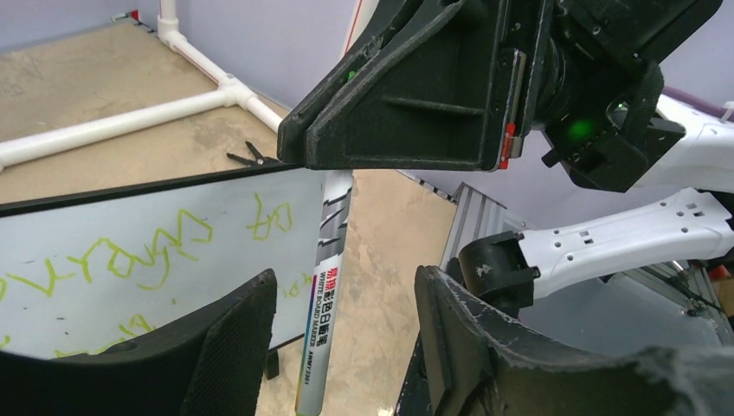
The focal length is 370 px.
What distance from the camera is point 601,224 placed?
1.292ft

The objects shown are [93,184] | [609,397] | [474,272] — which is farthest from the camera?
[93,184]

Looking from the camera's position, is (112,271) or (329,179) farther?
(112,271)

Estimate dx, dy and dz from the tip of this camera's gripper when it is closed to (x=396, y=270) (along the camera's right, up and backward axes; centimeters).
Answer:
(4.2, -6.0, -38.2)

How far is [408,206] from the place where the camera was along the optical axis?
632mm

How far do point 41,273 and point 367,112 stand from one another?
0.212 meters

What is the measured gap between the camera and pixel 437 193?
2.331 ft

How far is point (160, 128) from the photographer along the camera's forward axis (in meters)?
0.542

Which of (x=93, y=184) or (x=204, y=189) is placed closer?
(x=204, y=189)

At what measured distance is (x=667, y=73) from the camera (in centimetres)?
48.7

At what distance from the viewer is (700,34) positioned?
453 millimetres

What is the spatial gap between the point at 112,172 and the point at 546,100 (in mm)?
500

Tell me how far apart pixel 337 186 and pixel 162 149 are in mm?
490

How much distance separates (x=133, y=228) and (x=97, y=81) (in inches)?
18.85

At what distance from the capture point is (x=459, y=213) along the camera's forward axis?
666mm

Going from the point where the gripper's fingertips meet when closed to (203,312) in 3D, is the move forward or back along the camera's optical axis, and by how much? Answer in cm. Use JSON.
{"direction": "back", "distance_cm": 5.7}

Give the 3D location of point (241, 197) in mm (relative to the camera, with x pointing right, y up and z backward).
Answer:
(-93, 10, -261)

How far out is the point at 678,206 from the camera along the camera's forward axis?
1.227 feet

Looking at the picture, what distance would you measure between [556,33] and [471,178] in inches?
20.46

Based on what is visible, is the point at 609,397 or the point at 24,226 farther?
the point at 24,226

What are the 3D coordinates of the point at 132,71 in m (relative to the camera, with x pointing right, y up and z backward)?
(-0.393, 0.228, -0.602)

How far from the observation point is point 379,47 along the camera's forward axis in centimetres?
14.1

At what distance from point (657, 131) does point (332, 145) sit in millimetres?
239

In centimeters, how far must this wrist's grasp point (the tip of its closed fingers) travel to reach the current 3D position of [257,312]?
5.1

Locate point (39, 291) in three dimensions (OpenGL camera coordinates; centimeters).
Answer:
(-19.2, -4.6, -21.2)

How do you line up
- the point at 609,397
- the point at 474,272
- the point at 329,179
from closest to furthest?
the point at 609,397 < the point at 329,179 < the point at 474,272

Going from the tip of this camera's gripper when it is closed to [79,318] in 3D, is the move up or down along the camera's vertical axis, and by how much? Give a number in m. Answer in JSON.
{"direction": "down", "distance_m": 0.044}
